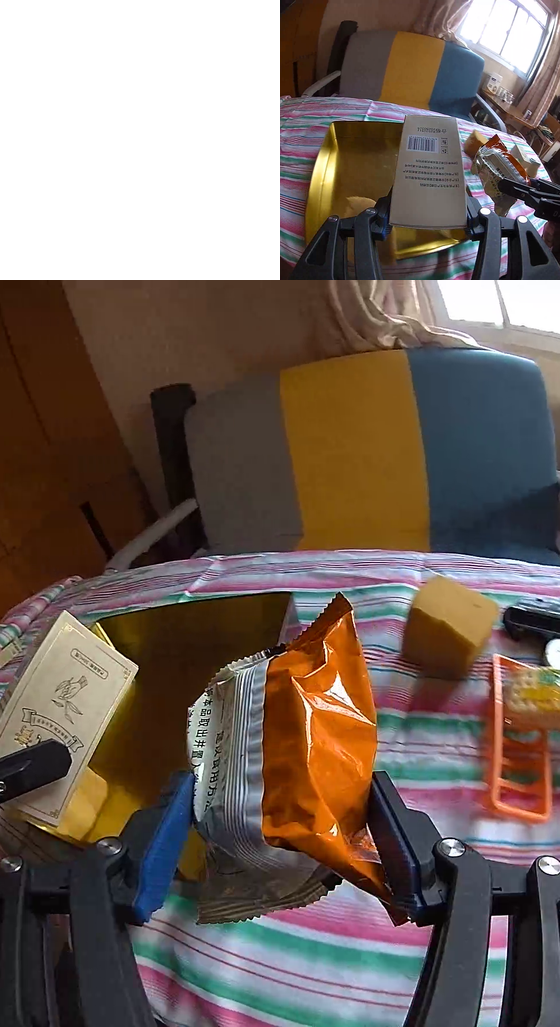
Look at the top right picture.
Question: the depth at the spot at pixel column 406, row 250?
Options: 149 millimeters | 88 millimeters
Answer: 149 millimeters

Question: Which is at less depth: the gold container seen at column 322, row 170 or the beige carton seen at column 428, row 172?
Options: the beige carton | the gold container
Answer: the beige carton

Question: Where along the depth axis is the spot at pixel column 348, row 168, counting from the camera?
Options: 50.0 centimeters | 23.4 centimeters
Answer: 23.4 centimeters

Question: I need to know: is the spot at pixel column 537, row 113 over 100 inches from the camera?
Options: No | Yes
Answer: No

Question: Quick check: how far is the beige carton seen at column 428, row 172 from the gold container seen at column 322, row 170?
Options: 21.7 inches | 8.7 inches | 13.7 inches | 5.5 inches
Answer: 8.7 inches

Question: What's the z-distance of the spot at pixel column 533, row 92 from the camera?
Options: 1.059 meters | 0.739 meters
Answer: 1.059 meters

